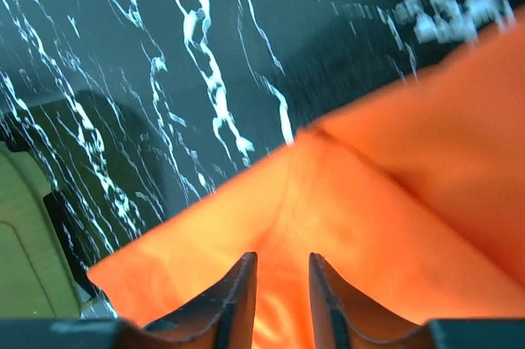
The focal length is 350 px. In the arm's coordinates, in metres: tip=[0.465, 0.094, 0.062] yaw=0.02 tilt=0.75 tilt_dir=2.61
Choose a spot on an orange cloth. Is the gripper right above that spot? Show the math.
Orange cloth: pixel (426, 187)
Spot straight below the gripper: (337, 218)
Error right in the picture: about 0.042 m
Error up in the picture: about 0.029 m
Picture right, in the arm's axes = (cos(yaw), sin(yaw)) = (cos(0.02), sin(0.02)) = (1.000, 0.020)
Picture up, in the arm's axes = (-sin(yaw), cos(yaw)) = (-0.020, 1.000)
Move = error right * picture right + error up * picture up = 0.042 * (1.000, 0.020) + 0.029 * (-0.020, 1.000) = (0.041, 0.030) m
New position = tip + move = (0.465, 0.094) + (0.041, 0.030) = (0.506, 0.124) m
Distance to move = sqrt(0.041^2 + 0.030^2) = 0.051 m
Lined up (within 0.02 m)? 0.051 >= 0.02, so no
